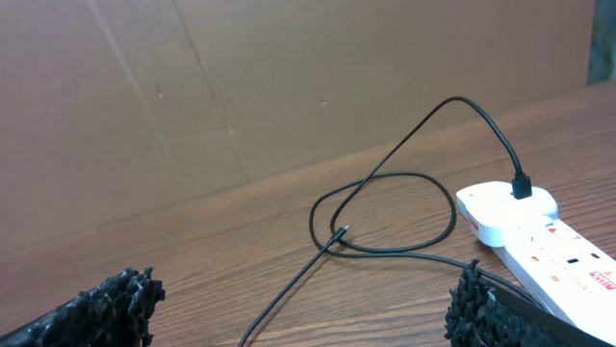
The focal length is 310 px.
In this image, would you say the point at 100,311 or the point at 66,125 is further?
the point at 66,125

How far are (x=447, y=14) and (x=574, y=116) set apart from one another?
260 mm

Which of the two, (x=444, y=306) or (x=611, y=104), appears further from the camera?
(x=611, y=104)

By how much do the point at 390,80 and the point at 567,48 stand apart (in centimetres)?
31.1

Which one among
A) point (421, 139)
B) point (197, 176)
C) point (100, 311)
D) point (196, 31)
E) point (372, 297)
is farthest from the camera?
point (197, 176)

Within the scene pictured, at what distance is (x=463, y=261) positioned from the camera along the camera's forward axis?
0.31 meters

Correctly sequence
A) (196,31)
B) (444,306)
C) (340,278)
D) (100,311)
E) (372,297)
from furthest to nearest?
1. (196,31)
2. (340,278)
3. (372,297)
4. (444,306)
5. (100,311)

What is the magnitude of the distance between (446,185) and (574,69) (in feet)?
1.23

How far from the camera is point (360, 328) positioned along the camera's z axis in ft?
0.93

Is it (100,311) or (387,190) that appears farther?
(387,190)

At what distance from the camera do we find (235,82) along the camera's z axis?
1.905 feet

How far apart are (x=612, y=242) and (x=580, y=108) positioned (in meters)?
0.33

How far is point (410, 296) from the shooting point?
0.30 meters

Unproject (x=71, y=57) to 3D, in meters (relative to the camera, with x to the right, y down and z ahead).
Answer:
(-0.429, -0.211, 0.568)

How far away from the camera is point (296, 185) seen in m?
0.58

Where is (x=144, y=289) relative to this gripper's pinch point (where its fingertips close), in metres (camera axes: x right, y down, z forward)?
(-0.046, -0.001, -0.005)

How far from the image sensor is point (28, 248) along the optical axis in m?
0.72

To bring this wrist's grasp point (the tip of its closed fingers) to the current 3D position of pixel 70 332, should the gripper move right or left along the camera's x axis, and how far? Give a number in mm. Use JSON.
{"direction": "left", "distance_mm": 47}

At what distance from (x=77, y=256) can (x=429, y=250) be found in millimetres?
639

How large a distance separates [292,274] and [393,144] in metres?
0.35

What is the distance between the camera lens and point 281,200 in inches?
21.62

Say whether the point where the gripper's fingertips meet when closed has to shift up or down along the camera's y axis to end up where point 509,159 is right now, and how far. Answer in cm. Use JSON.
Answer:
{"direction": "up", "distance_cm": 5.3}

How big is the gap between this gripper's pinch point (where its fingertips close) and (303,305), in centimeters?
25.5

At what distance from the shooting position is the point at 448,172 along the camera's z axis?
46.5 centimetres

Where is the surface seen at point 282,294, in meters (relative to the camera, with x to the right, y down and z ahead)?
(-0.025, 0.136, 0.346)

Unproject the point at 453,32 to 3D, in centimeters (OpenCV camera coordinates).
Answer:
(25.8, -24.2, 53.6)

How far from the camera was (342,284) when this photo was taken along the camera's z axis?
0.34 m
